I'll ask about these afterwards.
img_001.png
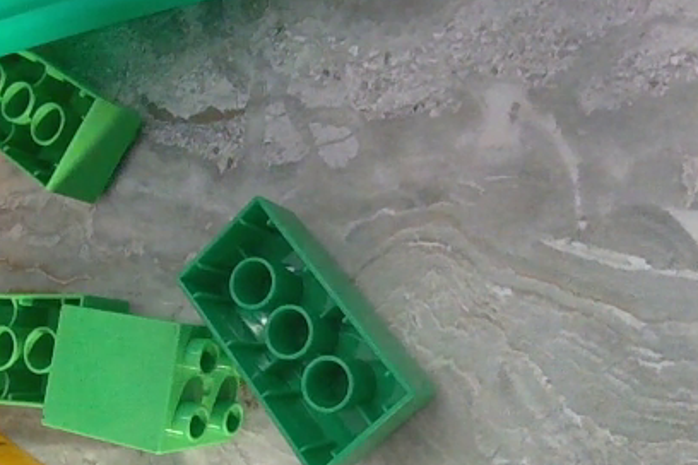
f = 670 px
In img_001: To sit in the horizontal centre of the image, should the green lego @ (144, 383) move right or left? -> right
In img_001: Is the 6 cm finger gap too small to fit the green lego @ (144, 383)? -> Nope
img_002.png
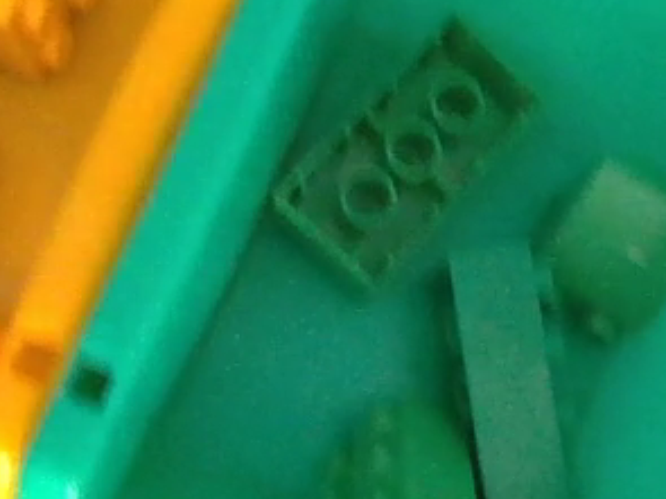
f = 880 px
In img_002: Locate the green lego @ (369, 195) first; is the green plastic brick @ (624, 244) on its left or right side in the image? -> right
